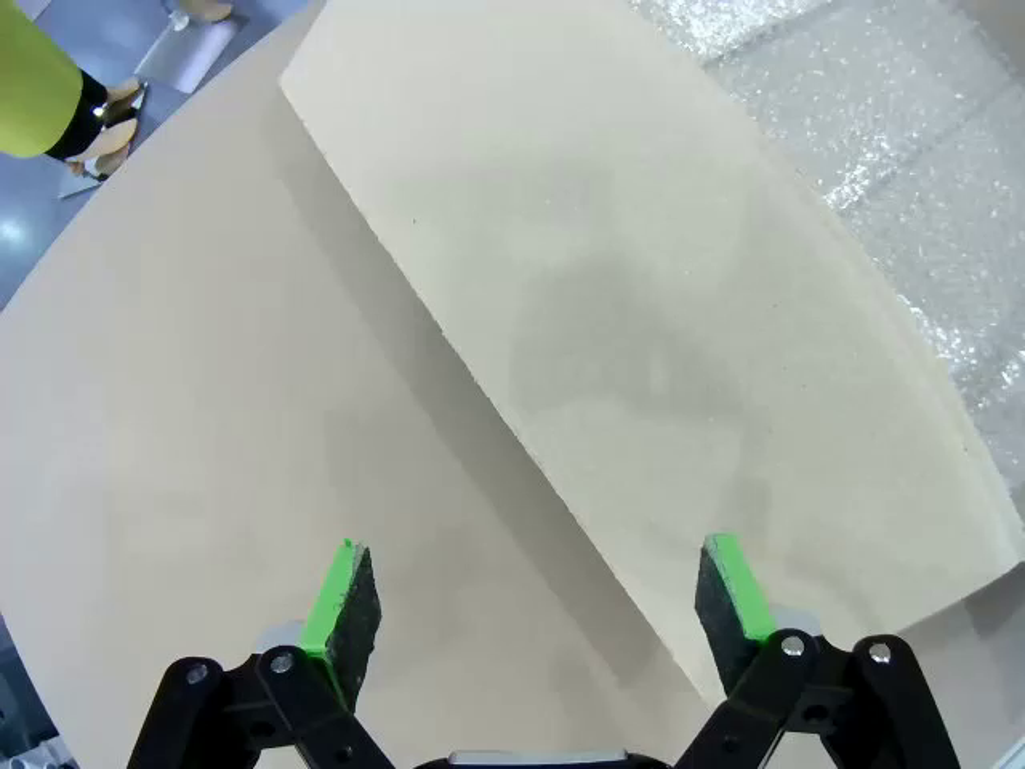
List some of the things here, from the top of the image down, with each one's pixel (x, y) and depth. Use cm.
- clear bubble wrap: [907, 117]; 22.1 cm
- white foam board: [667, 318]; 17.0 cm

